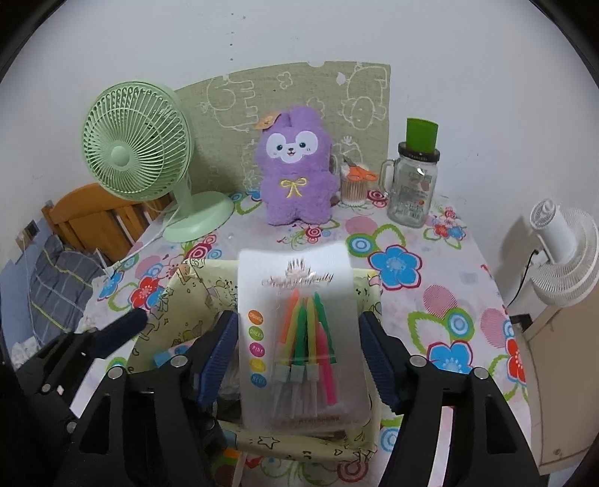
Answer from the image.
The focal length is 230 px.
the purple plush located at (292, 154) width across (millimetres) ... 118
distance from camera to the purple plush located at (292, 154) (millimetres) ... 361
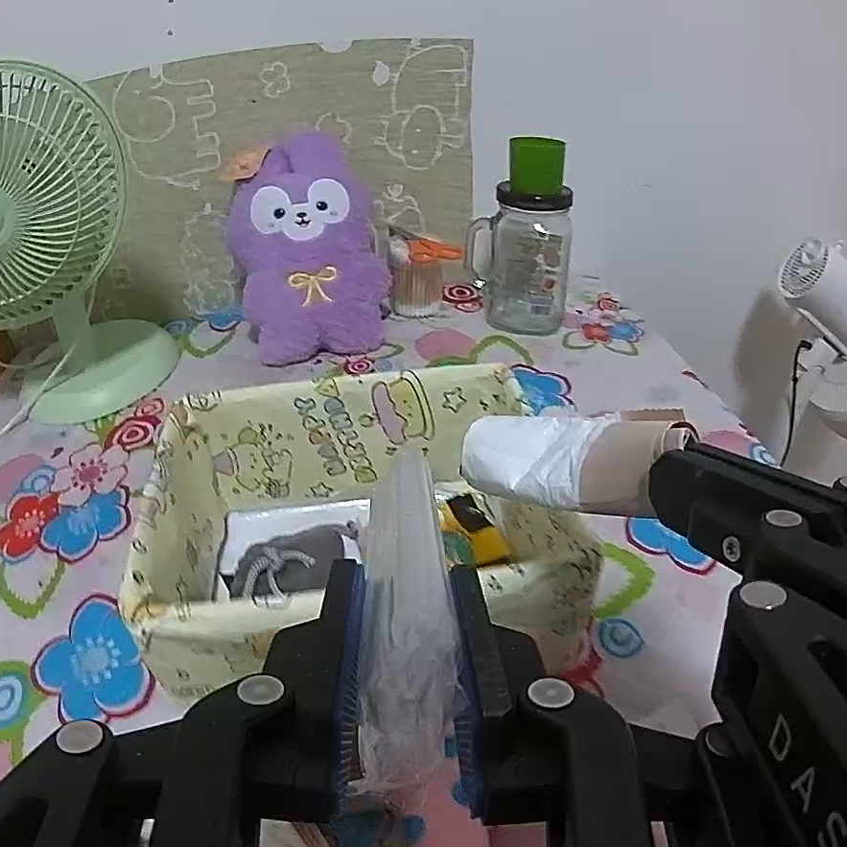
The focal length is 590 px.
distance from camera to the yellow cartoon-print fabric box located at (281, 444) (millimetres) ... 341
